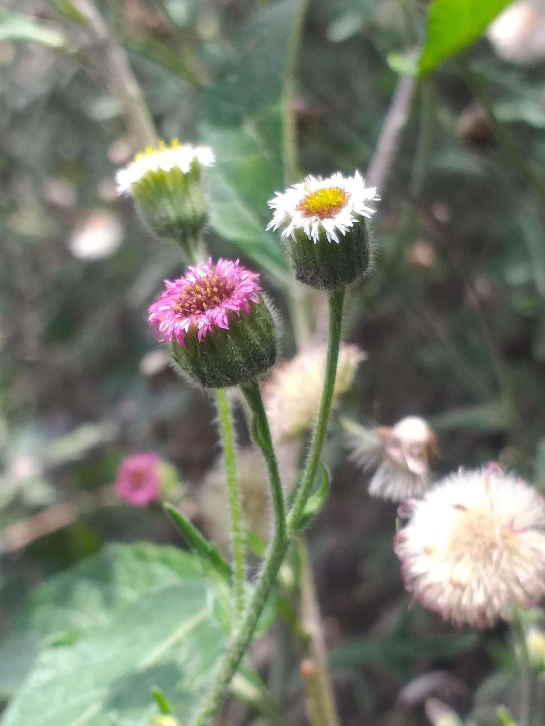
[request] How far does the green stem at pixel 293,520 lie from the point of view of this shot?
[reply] about 11.4 cm
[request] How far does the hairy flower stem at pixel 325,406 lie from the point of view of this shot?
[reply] about 11.1 cm
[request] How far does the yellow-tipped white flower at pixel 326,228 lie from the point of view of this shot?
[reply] about 10.7 cm
